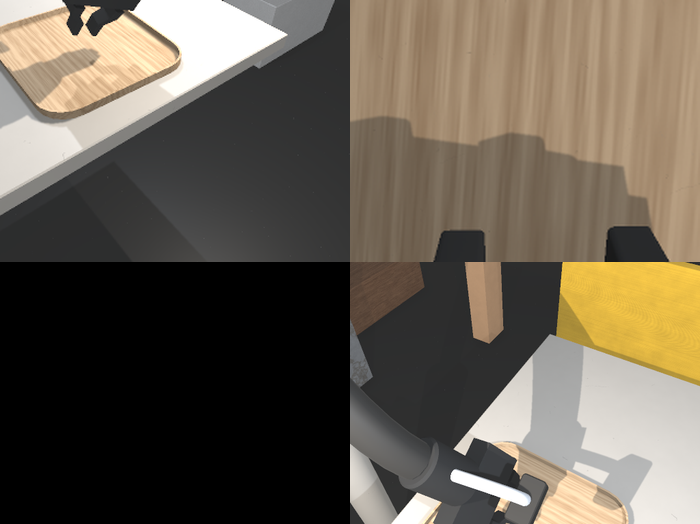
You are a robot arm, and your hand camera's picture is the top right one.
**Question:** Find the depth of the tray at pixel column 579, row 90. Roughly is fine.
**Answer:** 15 centimeters

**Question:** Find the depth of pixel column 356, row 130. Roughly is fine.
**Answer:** 18 centimeters

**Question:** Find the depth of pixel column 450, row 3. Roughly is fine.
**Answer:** 16 centimeters

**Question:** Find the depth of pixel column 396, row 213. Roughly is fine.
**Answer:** 17 centimeters

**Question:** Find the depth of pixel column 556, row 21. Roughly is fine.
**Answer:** 15 centimeters

